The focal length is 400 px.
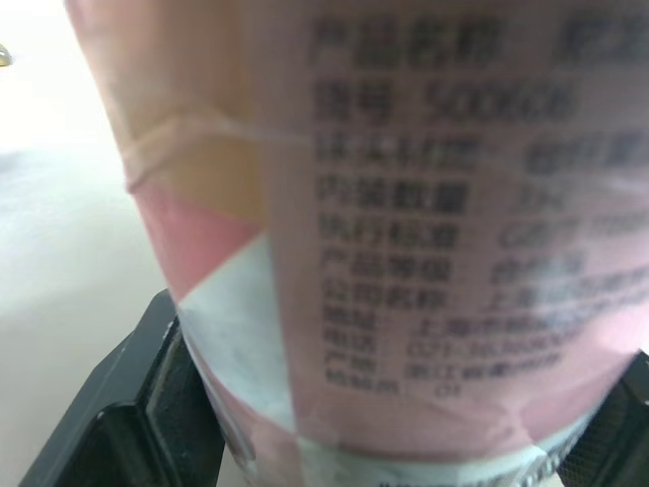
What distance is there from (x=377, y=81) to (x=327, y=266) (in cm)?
2.0

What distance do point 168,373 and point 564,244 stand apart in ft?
0.19

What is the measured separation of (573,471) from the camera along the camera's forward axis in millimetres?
67

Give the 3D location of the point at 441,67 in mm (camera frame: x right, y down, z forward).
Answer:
(10, -16, 36)

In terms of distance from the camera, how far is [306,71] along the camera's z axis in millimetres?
37

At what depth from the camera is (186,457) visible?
62 mm

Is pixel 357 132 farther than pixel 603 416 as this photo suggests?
No

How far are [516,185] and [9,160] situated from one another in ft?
0.70

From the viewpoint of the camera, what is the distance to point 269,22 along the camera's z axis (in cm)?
3.6

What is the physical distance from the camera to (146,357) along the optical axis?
6.1 centimetres

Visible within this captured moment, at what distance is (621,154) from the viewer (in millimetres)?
38

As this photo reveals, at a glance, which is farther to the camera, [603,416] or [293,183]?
[603,416]

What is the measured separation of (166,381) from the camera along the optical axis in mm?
60

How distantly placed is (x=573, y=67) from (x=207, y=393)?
0.217 feet

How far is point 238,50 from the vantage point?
0.04m

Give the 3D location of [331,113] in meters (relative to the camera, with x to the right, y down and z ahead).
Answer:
(0.000, -0.013, 0.038)

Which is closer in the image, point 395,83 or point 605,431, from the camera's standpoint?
point 395,83

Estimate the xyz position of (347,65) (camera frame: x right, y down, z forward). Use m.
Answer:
(0.002, -0.017, 0.037)

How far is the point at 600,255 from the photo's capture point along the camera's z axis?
43 millimetres

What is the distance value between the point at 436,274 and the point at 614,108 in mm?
23
